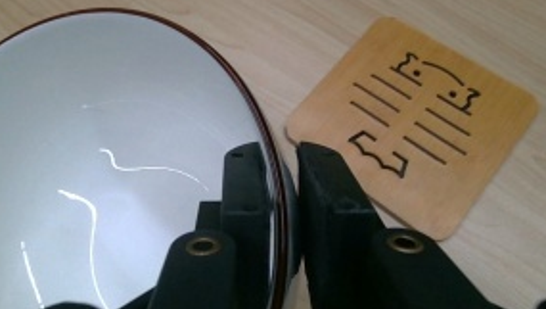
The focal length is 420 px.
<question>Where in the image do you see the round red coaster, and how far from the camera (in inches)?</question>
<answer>no round red coaster in view</answer>
